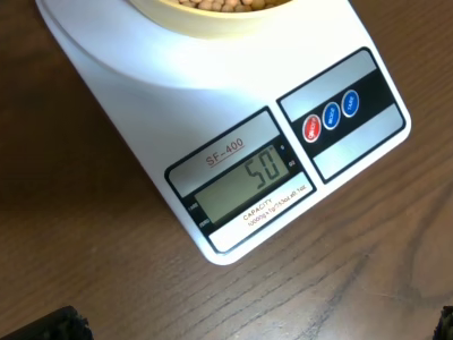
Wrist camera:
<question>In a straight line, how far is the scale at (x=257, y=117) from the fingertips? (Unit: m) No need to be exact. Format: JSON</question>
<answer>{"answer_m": 0.13}</answer>
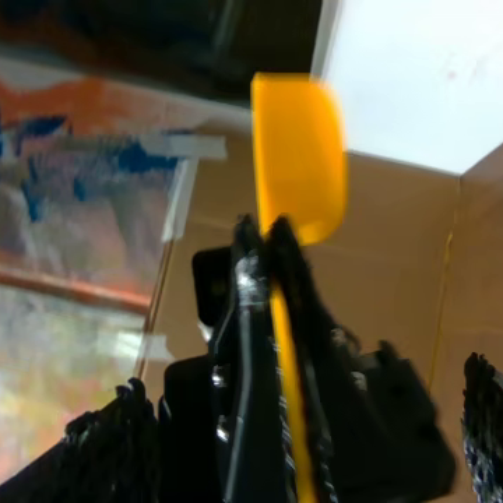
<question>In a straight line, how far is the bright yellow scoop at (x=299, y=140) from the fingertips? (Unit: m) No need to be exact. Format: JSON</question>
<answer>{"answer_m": 0.09}</answer>
